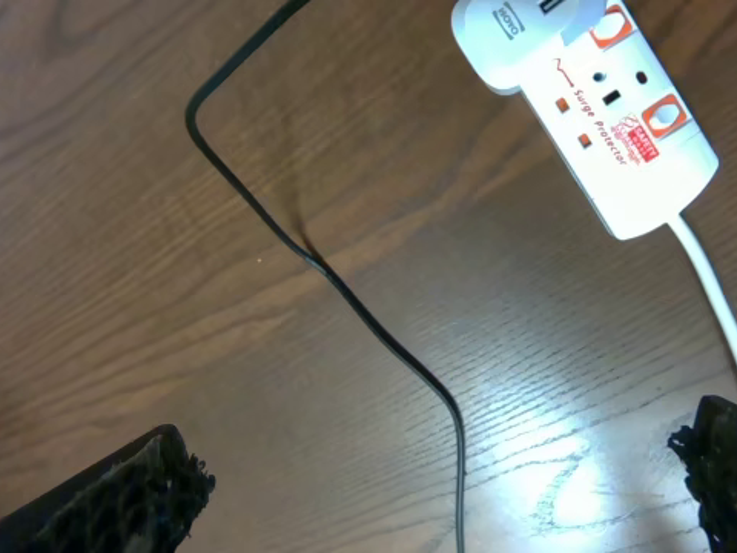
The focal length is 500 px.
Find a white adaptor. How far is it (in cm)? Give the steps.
Position in the image: (536, 54)
Edge pixels: (545, 127), (646, 43)
Size in pixels = √((646 − 545)² + (127 − 43)²) = 131 px
True size ≈ 6.5 cm
Distance from the camera = focal length × true size ÷ size in pixels = 500 × 6.5 ÷ 131 = 24.8 cm
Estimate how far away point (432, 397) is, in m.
0.335
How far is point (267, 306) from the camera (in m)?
0.346
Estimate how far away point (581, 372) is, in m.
0.313
